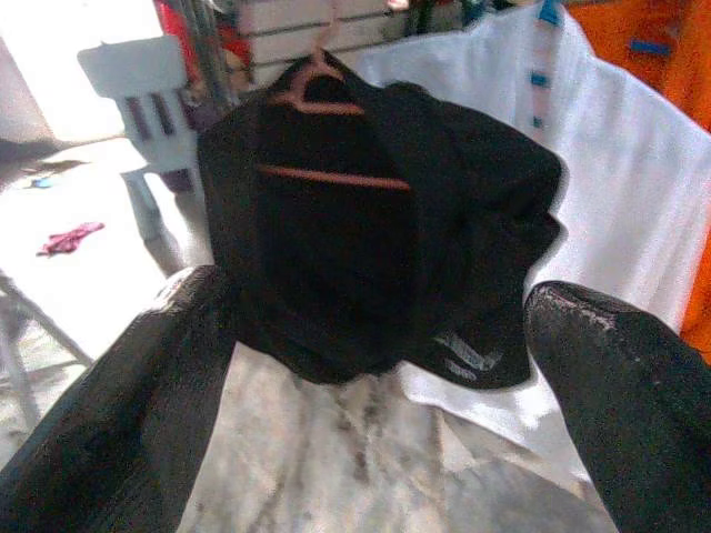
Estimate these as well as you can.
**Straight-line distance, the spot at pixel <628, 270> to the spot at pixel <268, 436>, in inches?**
29.2 inches

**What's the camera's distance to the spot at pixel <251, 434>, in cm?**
94.3 centimetres

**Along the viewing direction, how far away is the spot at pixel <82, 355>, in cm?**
90.1 centimetres

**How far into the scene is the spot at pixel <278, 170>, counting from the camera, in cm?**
41.6 centimetres

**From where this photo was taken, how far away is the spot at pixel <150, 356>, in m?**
0.066 metres

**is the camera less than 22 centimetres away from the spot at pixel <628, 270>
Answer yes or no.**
no

